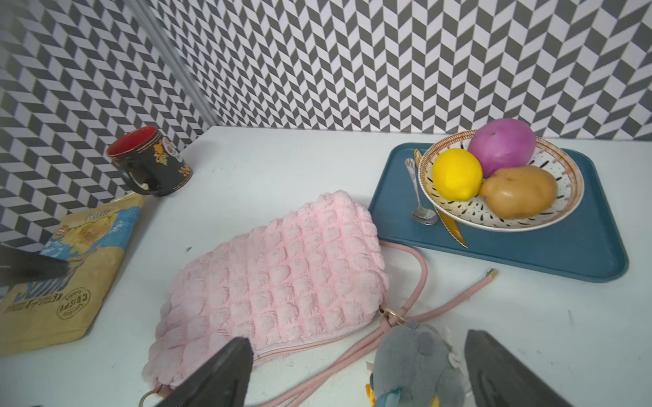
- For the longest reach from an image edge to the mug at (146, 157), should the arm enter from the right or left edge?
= right
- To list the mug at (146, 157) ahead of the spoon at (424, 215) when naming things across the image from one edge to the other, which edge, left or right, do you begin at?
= left
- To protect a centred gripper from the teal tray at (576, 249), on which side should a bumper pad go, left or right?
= right
